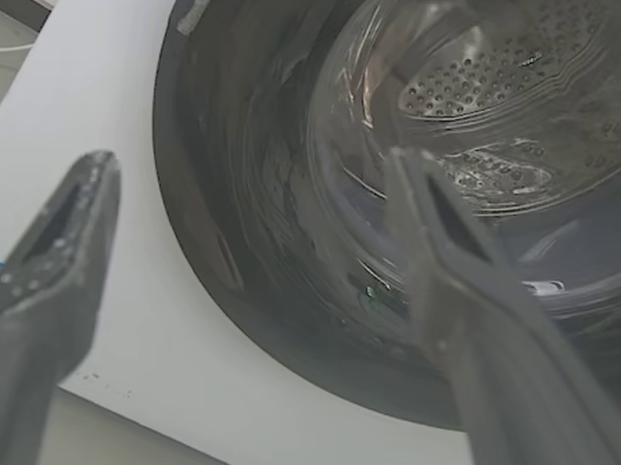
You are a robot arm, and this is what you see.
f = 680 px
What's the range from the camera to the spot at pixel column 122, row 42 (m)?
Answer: 0.422 metres
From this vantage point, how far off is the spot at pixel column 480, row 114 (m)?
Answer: 0.495 metres
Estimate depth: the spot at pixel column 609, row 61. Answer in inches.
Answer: 18.1 inches
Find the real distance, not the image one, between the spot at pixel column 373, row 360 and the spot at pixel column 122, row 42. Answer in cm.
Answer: 30.3 centimetres
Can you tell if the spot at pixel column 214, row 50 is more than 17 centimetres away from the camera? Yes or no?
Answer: yes
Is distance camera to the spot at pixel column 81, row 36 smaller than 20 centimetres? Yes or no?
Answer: no
